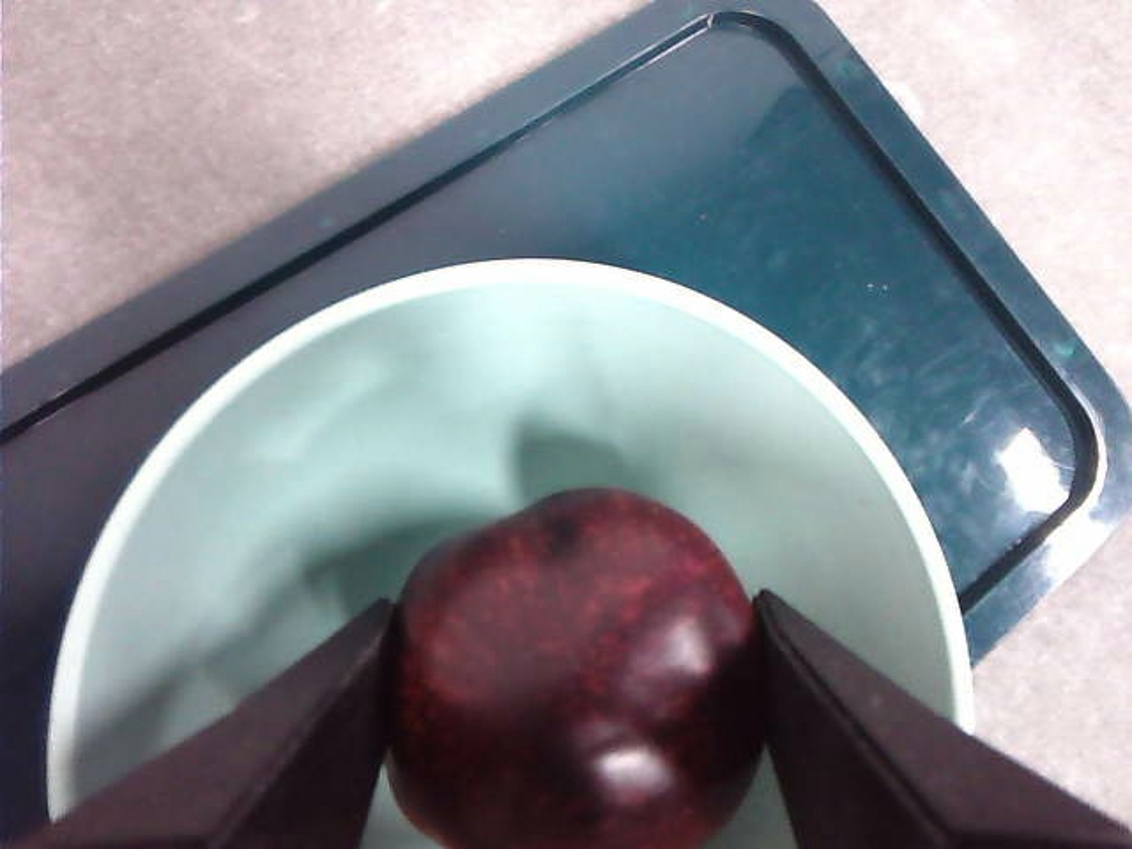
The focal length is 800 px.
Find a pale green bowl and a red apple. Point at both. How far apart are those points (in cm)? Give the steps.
Pale green bowl: pixel (450, 397), depth ~ 14.1 cm
Red apple: pixel (575, 694), depth ~ 9.4 cm
Difference in the image plane ~ 4.3 cm
Depth difference = 14.1 - 9.4 = 4.7 cm
Straight-line distance = sqrt(difference in the image plane**2 + depth difference**2) = sqrt(4.3**2 + 4.7**2) = 6.4 cm
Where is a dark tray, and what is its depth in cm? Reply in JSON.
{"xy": [717, 149], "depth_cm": 19.3}
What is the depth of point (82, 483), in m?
0.155
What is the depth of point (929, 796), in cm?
7.2
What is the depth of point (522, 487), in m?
0.166
